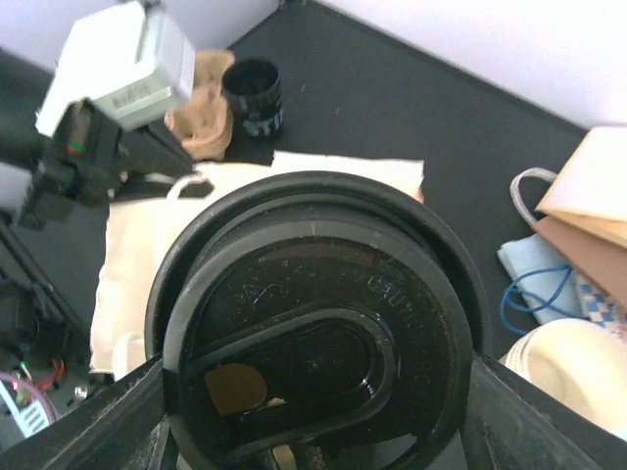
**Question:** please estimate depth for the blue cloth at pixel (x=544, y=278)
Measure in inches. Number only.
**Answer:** 18.8

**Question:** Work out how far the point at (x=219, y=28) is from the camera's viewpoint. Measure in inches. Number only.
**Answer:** 31.2

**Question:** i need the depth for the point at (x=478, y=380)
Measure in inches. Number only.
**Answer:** 3.1

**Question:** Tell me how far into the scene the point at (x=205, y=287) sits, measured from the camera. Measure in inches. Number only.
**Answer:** 3.3

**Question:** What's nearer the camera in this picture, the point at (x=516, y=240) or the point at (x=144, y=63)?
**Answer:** point at (x=144, y=63)

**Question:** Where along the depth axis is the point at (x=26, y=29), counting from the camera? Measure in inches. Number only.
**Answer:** 21.8

